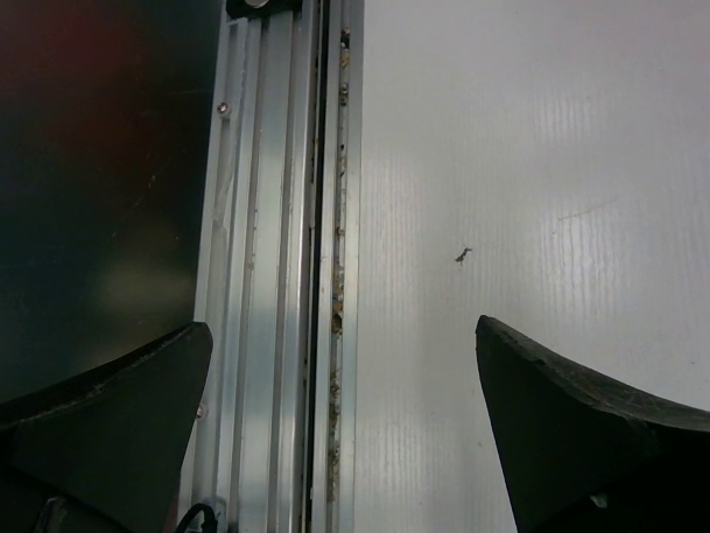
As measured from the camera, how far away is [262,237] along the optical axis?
347 mm

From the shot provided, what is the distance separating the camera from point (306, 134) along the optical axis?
0.354 meters

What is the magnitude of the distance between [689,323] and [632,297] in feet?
0.099

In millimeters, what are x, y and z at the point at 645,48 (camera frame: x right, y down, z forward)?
(181, -136, 285)

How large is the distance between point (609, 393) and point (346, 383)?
0.766 ft

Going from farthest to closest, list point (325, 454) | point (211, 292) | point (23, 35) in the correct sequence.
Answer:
point (23, 35)
point (211, 292)
point (325, 454)

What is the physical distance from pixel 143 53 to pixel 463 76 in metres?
0.301

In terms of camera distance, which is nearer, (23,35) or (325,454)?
(325,454)

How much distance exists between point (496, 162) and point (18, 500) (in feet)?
0.957

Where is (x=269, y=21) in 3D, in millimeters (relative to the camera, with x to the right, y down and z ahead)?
(-73, -209, 393)

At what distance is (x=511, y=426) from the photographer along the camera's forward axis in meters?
0.115

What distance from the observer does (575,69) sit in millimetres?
296

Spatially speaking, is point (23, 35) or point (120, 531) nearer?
point (120, 531)

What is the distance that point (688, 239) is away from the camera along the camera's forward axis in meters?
0.255

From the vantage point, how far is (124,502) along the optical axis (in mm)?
94

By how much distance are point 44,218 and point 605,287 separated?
1.525 ft

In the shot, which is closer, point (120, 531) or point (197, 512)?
point (120, 531)

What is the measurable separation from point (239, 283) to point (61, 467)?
0.273 meters

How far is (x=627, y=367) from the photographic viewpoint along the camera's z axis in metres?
0.251

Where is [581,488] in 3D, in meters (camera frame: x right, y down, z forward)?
(0.039, 0.039, 0.079)

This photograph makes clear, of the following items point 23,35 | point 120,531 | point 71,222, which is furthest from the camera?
point 23,35

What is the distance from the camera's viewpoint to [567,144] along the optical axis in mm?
288

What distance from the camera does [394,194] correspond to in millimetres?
319
